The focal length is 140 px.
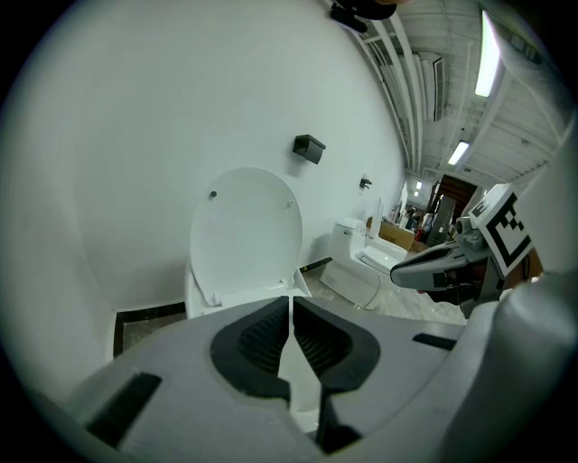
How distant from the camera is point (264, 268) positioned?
0.45m

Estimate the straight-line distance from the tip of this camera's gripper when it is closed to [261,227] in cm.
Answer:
33.7

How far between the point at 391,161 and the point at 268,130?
2848 millimetres

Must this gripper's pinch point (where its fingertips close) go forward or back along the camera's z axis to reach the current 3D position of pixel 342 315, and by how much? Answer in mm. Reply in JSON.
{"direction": "back", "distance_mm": 40}

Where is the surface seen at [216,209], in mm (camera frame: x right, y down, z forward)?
(-191, -56, 334)

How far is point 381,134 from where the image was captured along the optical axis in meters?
1.50

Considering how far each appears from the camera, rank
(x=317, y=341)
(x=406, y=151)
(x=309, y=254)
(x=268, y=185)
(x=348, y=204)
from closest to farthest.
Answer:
(x=317, y=341) < (x=268, y=185) < (x=309, y=254) < (x=348, y=204) < (x=406, y=151)

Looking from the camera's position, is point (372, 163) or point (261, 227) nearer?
point (261, 227)

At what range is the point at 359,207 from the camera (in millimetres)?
1754

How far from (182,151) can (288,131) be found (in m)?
0.55

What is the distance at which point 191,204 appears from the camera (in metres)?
0.51

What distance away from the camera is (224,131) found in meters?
0.48

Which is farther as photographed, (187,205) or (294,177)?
(294,177)

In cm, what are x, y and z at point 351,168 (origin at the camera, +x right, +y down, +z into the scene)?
(64.4, -63.4, 125.2)

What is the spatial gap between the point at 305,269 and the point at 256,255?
3.345 ft

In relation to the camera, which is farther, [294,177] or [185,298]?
[294,177]

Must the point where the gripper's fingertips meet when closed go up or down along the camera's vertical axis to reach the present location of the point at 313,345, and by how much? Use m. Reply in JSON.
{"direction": "down", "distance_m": 0.022}

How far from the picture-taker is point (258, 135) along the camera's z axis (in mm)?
580

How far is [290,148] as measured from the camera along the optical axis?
0.73 meters

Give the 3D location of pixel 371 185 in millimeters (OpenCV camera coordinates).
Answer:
(1236, -669, 1800)

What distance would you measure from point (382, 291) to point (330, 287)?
1.515 feet

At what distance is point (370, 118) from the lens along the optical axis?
1186 mm

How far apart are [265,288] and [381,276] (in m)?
0.84

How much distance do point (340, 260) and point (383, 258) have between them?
14.03 inches

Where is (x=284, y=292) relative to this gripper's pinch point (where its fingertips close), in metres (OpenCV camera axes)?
(-0.024, 0.164, 0.346)

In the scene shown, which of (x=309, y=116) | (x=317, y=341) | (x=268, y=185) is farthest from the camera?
(x=309, y=116)

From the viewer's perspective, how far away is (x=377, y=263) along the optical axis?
86.6 cm
